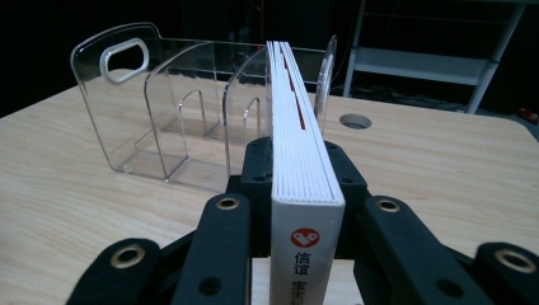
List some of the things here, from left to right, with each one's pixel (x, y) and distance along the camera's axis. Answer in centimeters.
1. clear plastic organizer: [168, 109]; 29.1 cm
2. gray metal shelf: [477, 73]; 155.7 cm

